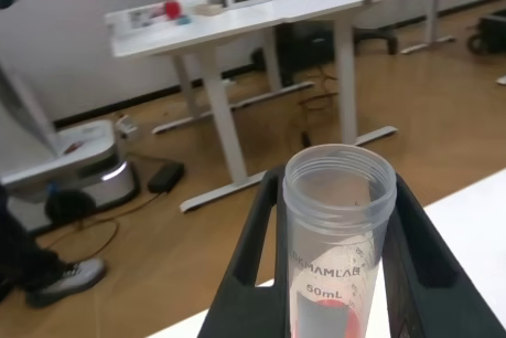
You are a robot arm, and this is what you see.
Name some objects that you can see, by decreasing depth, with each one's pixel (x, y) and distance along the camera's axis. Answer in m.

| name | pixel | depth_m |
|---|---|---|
| black power adapter | [163, 181] | 1.746 |
| gray shoe | [78, 277] | 1.299 |

